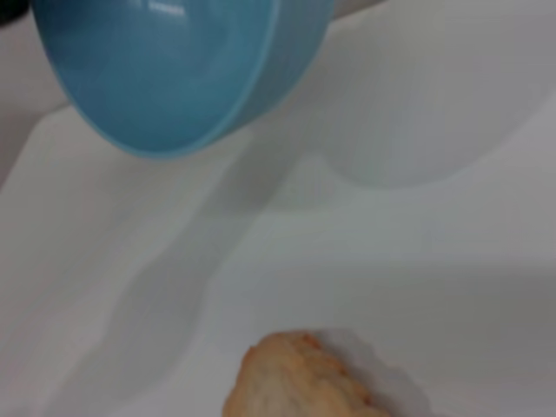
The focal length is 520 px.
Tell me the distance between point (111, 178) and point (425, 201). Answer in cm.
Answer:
33.6
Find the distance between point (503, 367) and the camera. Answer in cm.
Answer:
23.4
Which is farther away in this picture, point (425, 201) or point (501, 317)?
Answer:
point (425, 201)
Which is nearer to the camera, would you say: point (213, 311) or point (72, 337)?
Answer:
point (213, 311)
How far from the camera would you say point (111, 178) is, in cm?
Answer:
51.7
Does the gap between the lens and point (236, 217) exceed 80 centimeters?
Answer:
No
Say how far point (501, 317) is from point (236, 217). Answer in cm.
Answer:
19.6
